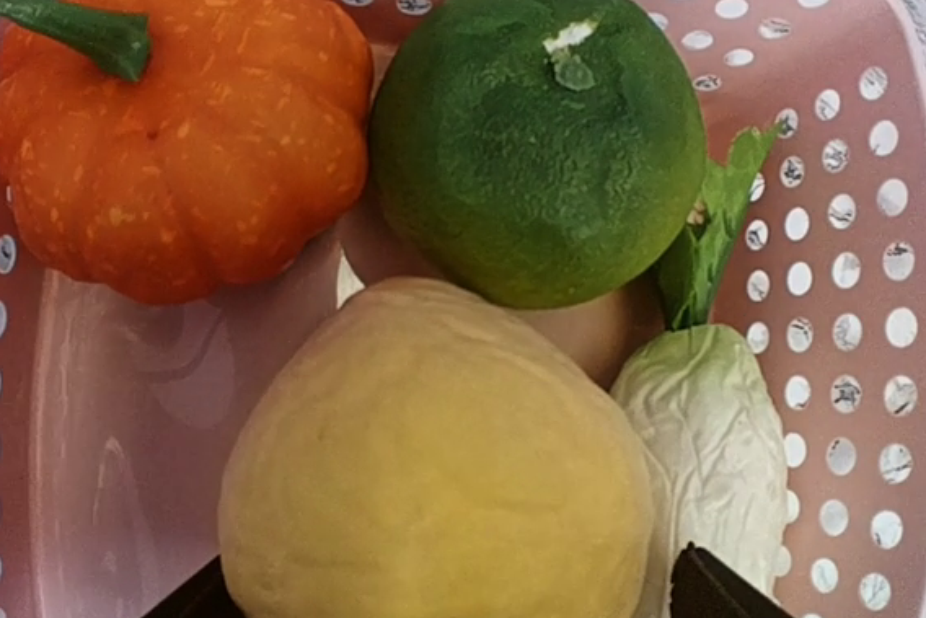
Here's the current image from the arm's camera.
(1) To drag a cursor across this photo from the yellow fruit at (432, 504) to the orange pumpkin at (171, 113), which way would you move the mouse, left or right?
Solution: left
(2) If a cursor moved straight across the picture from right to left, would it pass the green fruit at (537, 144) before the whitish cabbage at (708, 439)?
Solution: no
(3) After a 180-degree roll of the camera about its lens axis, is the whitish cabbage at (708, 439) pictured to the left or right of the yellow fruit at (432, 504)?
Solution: left
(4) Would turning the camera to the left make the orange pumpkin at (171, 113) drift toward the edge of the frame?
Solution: no
